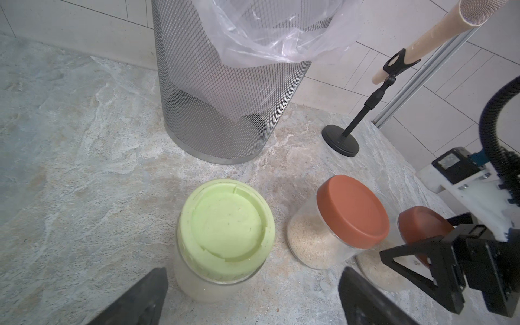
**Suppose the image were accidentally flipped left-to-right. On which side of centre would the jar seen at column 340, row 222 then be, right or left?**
left

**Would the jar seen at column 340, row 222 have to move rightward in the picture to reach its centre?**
no

